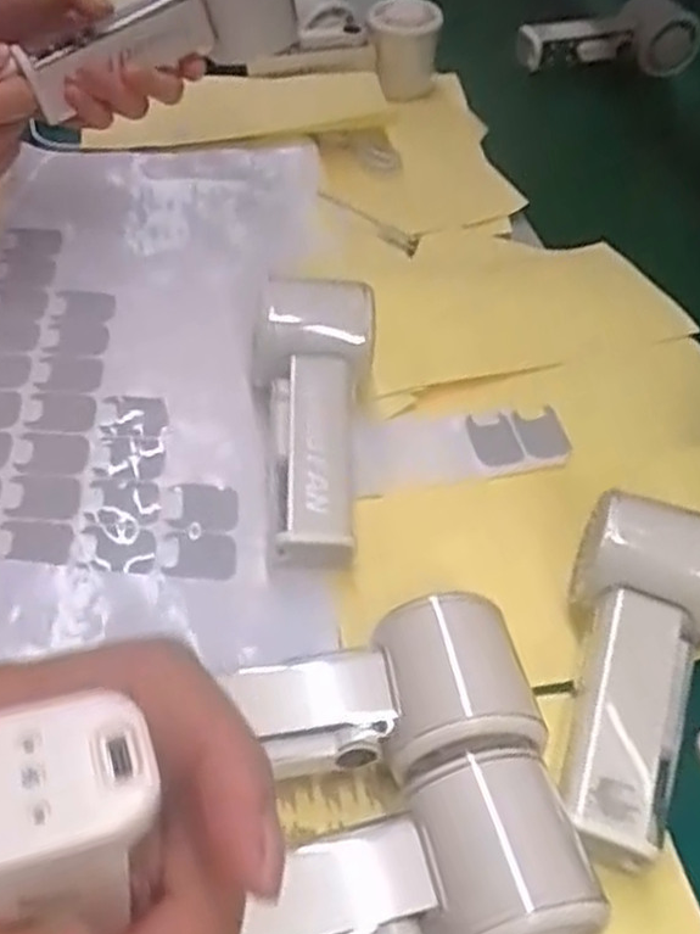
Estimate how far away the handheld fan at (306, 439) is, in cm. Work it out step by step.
Endpoints: (320, 279), (291, 564)
Actual size: about 13.9 cm
Size in pixels = sqrt((320 - 291)^2 + (564 - 279)^2) = 286 px
Focal length: about 920 px
Depth = focal length * actual size / size in pixels = 920 * 13.9 / 286 = 44.7 cm
